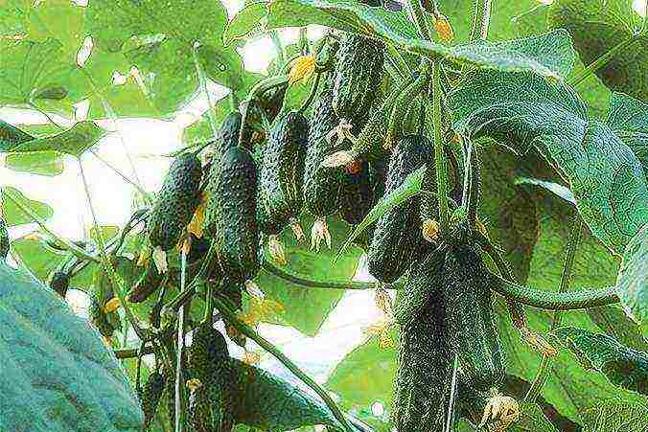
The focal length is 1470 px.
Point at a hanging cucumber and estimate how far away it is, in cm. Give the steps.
Position in the image: (472, 321)
Endpoints: (458, 244), (485, 396)
Size in pixels = sqrt((485 - 458)^2 + (396 - 244)^2) = 154 px
Real size ≈ 10.6 cm
Distance from the camera = focal length * real size / size in pixels = 1470 * 10.6 / 154 = 101.2 cm
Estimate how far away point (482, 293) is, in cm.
102.8
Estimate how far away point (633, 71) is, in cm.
130.9
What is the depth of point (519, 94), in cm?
107.1
